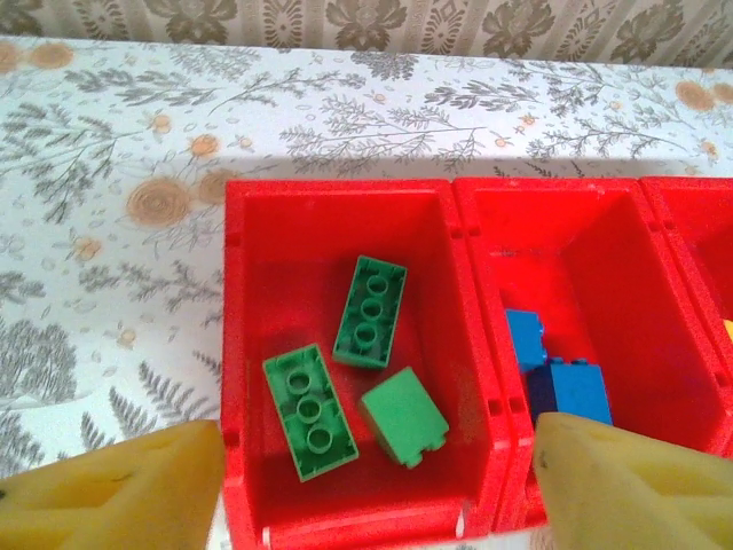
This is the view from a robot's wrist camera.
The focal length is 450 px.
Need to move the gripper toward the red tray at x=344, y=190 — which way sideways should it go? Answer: Left.
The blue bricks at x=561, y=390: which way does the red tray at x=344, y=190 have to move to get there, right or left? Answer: Right.
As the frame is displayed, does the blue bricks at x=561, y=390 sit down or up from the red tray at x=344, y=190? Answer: Down.
